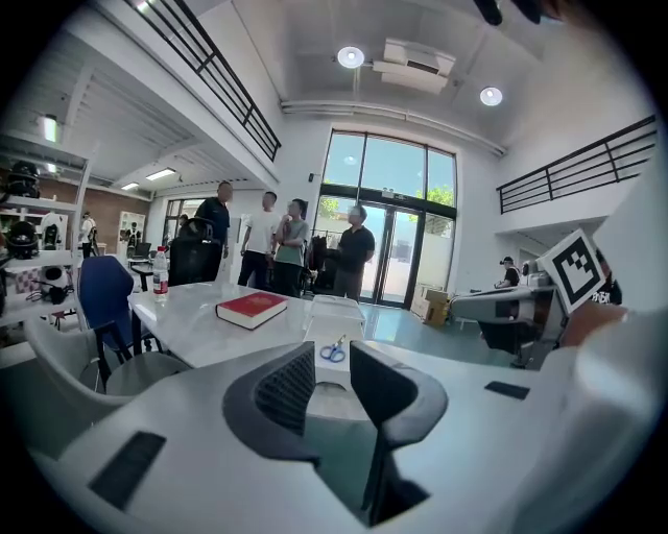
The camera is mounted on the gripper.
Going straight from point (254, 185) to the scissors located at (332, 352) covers 4.27 metres.
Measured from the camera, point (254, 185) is 3.43 metres away.
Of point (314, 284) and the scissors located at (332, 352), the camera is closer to the scissors located at (332, 352).
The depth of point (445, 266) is 3.49 metres.
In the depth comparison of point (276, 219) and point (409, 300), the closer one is point (276, 219).
